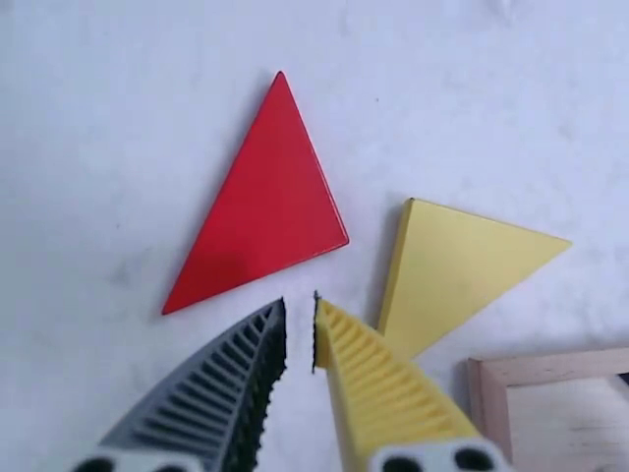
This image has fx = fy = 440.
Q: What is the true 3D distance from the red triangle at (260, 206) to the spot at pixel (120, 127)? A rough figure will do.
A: About 6 cm.
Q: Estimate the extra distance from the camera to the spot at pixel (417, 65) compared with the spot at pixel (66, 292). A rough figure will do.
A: The spot at pixel (417, 65) is farther by 3 cm.
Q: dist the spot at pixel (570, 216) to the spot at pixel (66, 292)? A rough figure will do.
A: About 19 cm apart.
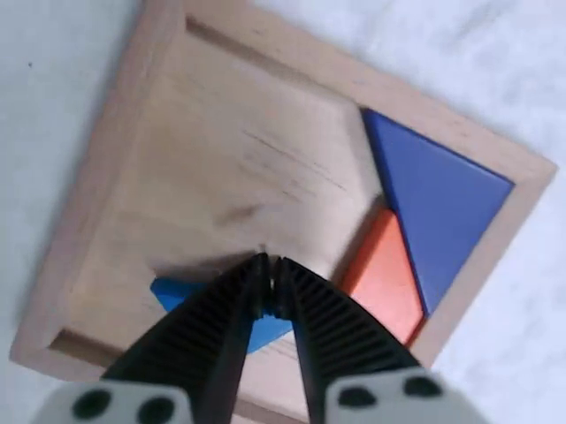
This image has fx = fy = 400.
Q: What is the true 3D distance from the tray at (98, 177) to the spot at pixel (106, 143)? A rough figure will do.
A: About 1 cm.
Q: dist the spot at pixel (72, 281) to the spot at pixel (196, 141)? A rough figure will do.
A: About 6 cm apart.
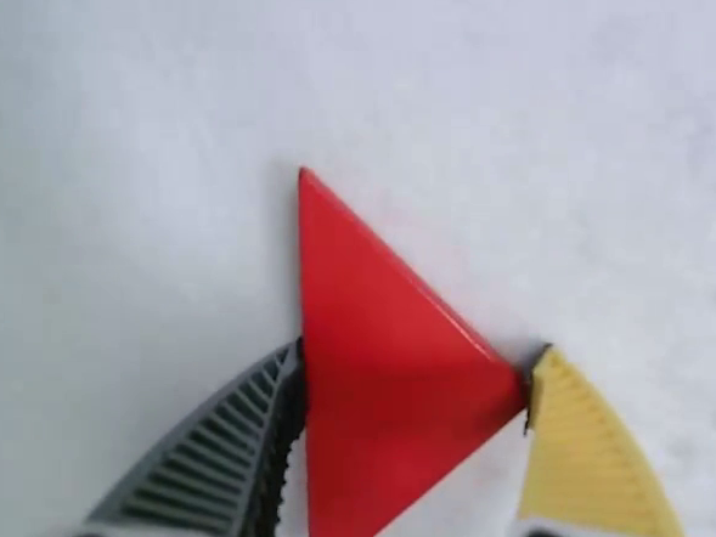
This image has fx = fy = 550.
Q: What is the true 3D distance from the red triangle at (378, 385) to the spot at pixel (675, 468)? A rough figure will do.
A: About 7 cm.
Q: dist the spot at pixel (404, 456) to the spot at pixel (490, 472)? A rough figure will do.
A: About 2 cm apart.
